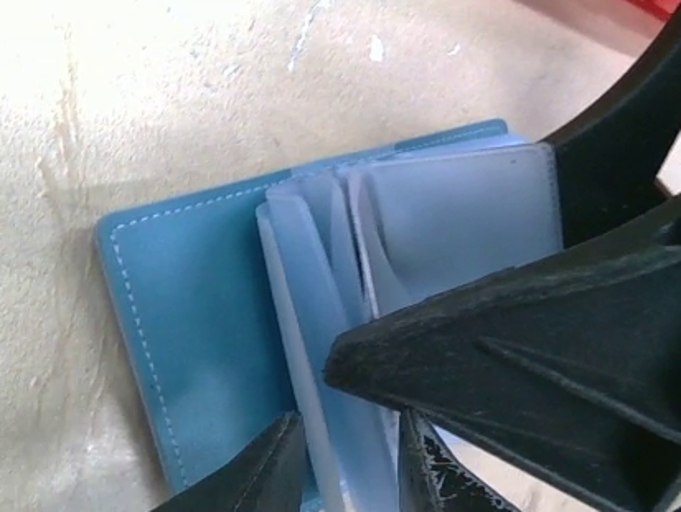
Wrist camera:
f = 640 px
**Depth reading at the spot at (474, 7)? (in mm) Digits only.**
236

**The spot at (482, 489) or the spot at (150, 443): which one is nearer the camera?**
spot at (482, 489)

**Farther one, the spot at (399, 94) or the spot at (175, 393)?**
spot at (399, 94)

